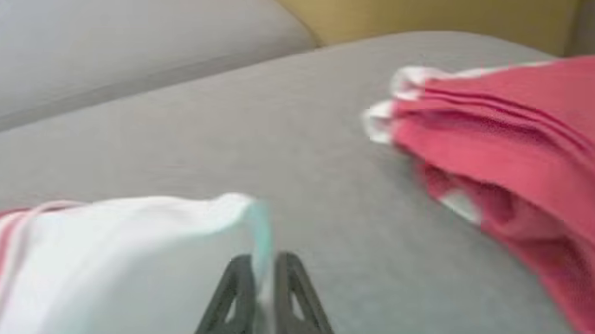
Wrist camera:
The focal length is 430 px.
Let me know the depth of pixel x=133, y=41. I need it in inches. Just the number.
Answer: 21.0
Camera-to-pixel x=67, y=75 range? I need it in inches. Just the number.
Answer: 19.4
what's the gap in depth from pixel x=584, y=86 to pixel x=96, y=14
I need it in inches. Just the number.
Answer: 17.2
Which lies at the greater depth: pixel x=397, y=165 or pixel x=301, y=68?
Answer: pixel x=301, y=68
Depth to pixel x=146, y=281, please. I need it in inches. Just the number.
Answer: 4.9
